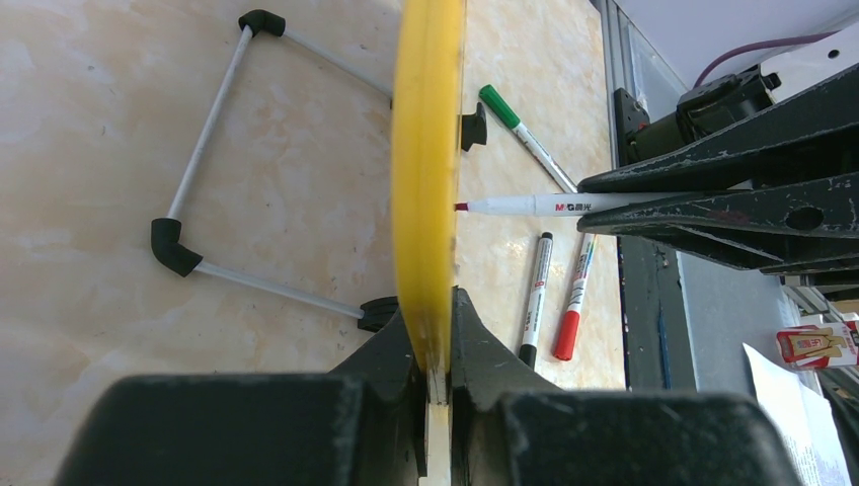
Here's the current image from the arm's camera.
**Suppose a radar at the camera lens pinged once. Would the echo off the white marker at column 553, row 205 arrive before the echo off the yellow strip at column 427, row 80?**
No

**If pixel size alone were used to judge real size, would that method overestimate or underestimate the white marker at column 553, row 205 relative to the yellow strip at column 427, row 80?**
Underestimate

